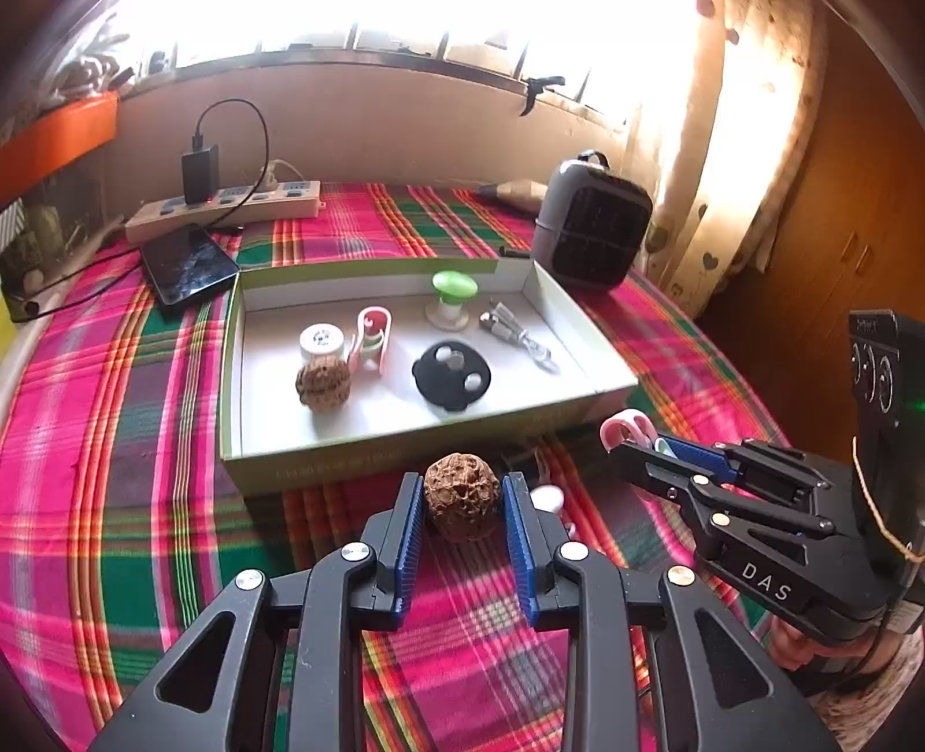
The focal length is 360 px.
[request] Which direction should the walnut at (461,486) be pushed, away from the camera or toward the camera, so it ends up the same distance from the lens as the power strip?
[reply] Away from the camera.
[request] Which way does the walnut slide in the picture if it's pulled away from the power strip, right or left?
[reply] Right.
[request] Mirror the photo across its vertical centre line. From the power strip, which way is the walnut now, left or right?
[reply] Left.
